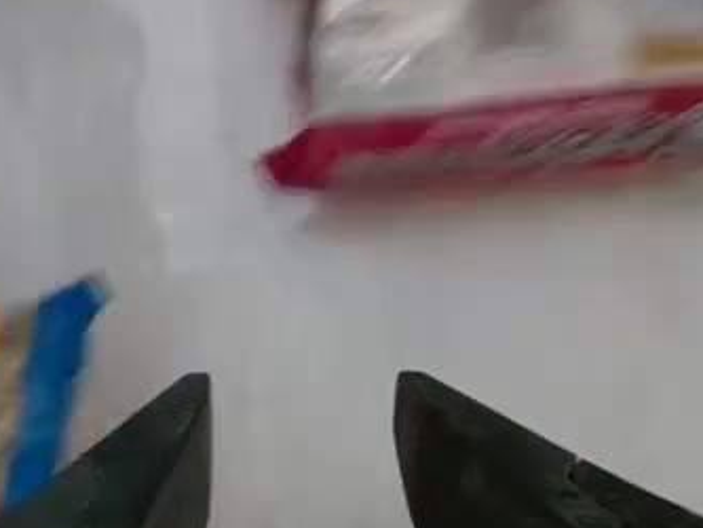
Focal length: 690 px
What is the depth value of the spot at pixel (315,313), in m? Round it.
0.20
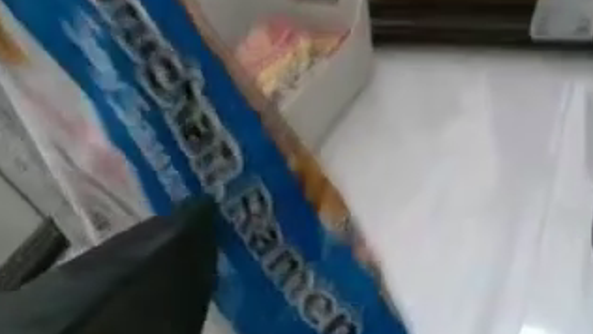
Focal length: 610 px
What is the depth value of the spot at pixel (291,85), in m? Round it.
0.43
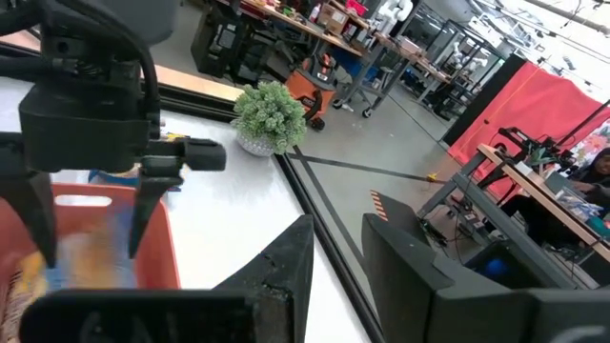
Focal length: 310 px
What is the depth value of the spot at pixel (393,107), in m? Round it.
5.14
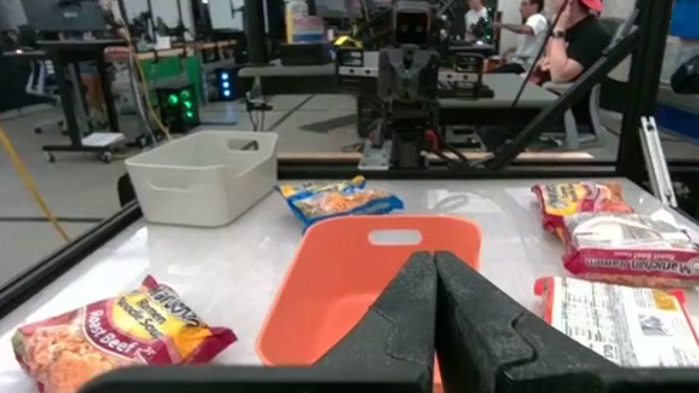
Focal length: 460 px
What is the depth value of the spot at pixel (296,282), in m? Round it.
0.34
